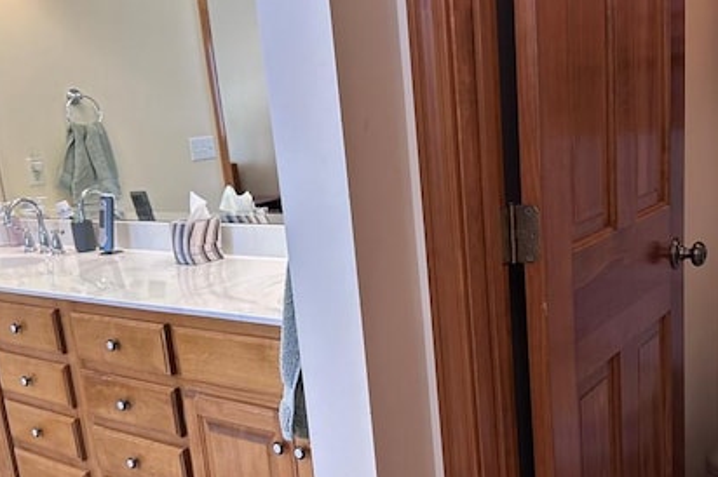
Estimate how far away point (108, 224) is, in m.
2.65
